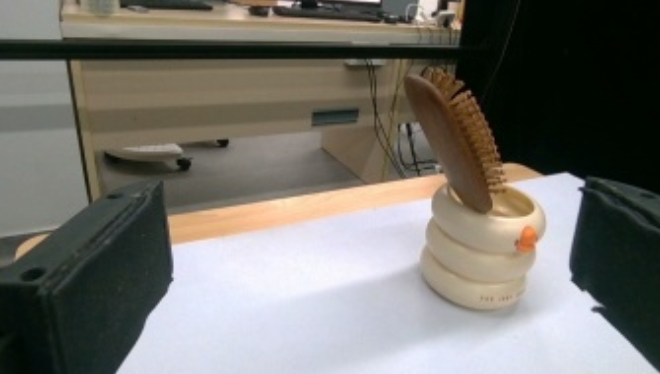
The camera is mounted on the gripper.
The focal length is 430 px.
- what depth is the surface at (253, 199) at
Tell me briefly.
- Somewhere near 180 centimeters.
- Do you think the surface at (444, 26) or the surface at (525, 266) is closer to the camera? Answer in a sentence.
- Pretty sure it's the surface at (525, 266).
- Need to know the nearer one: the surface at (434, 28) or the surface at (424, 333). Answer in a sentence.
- The surface at (424, 333) is in front.
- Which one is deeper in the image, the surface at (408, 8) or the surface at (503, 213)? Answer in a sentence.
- The farther one is the surface at (408, 8).
